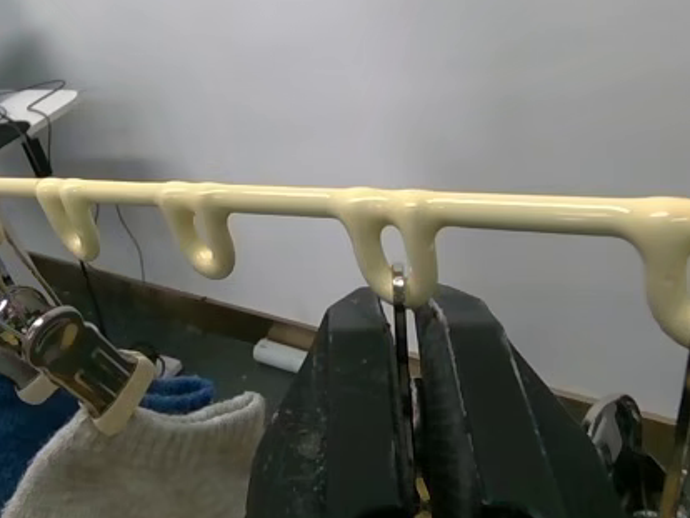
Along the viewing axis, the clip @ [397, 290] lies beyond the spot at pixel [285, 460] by 2.9 cm.
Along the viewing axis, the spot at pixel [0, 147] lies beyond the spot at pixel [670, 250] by 85.2 cm.
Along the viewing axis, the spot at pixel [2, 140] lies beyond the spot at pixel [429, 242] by 84.6 cm.
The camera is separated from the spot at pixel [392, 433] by 6.7 cm.
